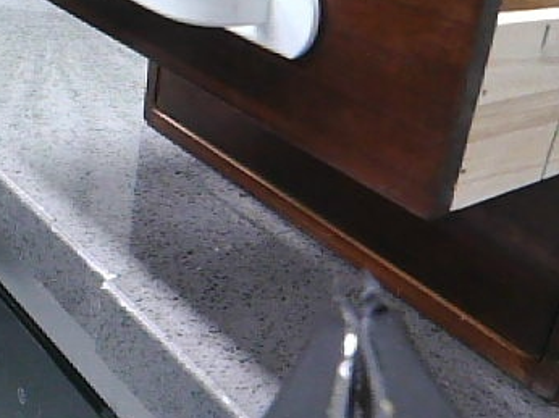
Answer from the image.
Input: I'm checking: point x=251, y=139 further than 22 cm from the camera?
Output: Yes
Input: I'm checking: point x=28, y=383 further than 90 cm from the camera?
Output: No
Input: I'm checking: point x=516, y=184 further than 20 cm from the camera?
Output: Yes
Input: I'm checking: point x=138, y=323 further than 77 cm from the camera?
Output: No
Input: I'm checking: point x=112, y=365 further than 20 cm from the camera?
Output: Yes
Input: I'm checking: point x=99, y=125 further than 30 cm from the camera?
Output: Yes
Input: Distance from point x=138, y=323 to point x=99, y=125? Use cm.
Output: About 22.3 cm
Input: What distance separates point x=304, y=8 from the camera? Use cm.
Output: About 24.5 cm
